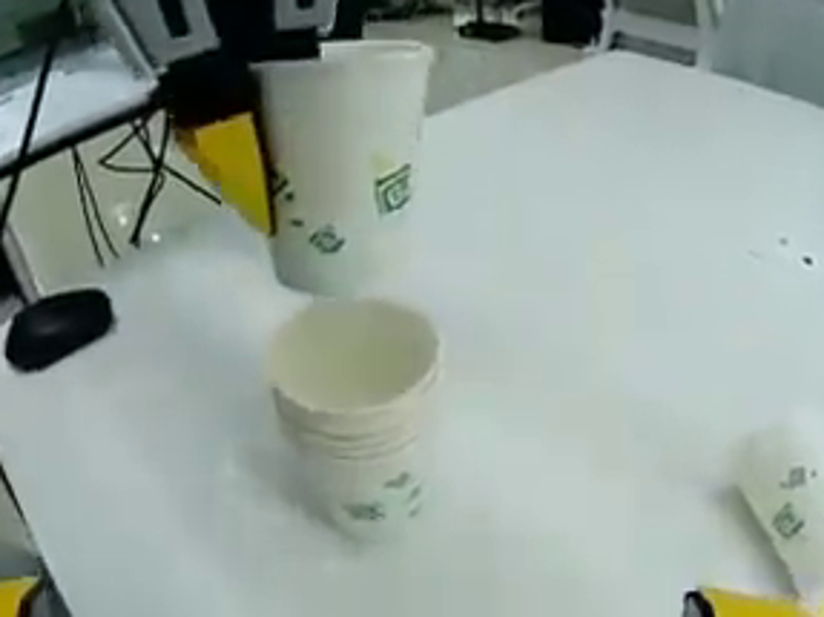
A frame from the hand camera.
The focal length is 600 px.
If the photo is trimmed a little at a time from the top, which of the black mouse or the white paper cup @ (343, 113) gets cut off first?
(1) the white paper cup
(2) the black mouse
1

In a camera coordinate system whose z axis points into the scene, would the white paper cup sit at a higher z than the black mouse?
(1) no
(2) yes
1

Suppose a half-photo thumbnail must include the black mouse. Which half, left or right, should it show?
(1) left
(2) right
1

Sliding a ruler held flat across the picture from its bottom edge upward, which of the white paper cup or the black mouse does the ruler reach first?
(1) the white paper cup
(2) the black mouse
2

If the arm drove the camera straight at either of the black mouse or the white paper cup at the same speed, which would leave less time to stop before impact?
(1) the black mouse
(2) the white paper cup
2

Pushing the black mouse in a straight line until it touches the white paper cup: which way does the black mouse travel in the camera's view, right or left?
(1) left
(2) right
2

